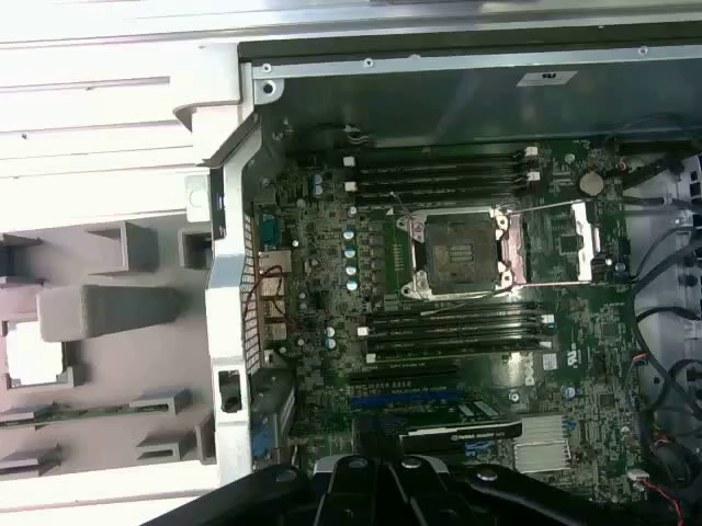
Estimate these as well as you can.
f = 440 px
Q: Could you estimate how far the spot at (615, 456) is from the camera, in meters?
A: 0.358 m
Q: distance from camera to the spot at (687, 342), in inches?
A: 14.9 in
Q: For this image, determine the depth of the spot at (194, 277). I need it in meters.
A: 0.367 m
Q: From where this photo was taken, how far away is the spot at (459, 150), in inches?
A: 14.3 in
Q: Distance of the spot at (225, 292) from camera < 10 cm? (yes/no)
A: no
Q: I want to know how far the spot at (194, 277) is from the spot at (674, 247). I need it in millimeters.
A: 418 mm
